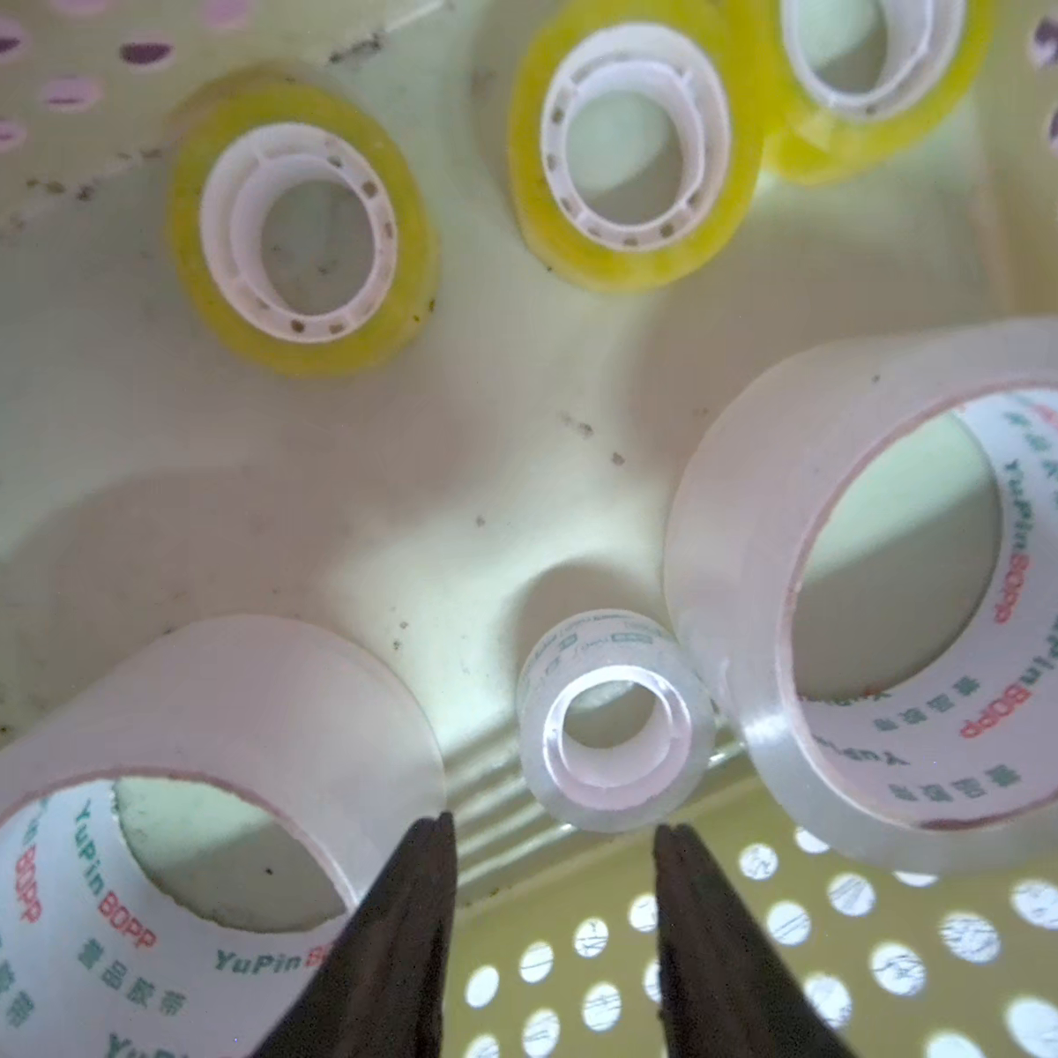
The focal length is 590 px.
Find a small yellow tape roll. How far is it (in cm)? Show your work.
Pixel: (270, 137)
Opposite edges: (178, 268), (414, 179)
Size in pixels = √((414 - 178)² + (268 - 179)²) = 252 px
Physical size ≈ 4.6 cm
Distance = focal length × physical size / size in pixels = 590 × 4.6 / 252 = 10.8 cm
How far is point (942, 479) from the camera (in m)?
0.142
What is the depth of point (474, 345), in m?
0.128
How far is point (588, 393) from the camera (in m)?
0.132
